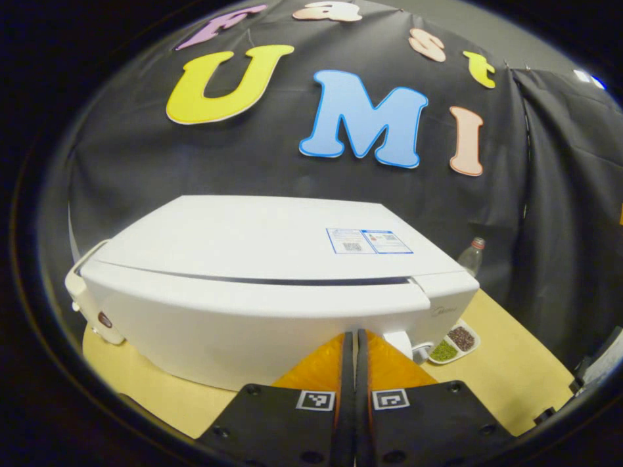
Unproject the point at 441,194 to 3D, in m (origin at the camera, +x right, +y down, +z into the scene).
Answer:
(0.419, -0.153, 0.579)

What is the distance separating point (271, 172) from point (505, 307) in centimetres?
114.6

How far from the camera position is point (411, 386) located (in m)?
0.063

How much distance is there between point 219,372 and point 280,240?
0.609 feet

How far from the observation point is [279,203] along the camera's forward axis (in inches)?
13.41

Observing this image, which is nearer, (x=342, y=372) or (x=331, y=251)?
(x=342, y=372)

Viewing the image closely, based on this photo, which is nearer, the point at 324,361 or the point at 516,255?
the point at 324,361

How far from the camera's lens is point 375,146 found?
1.714 ft

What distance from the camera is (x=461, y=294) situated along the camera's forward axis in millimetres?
149

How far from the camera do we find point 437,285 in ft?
0.497

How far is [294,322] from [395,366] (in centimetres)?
7.1

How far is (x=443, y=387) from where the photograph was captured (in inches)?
1.98

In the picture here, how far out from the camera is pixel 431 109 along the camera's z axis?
47.8 centimetres

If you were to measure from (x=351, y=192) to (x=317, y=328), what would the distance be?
0.480 m

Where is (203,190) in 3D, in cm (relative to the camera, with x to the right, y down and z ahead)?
(-27.7, -12.0, 47.2)

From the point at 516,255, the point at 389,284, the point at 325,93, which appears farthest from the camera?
the point at 516,255

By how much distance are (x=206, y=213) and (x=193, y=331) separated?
0.640 ft

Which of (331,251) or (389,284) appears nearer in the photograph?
(389,284)

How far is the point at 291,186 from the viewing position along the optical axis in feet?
1.708

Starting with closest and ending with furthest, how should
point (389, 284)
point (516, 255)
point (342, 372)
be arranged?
1. point (342, 372)
2. point (389, 284)
3. point (516, 255)

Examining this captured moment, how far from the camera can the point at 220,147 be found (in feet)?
1.457

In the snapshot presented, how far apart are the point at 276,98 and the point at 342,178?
1.024ft

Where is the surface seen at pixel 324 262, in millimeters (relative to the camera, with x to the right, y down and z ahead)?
(11, 29, 182)
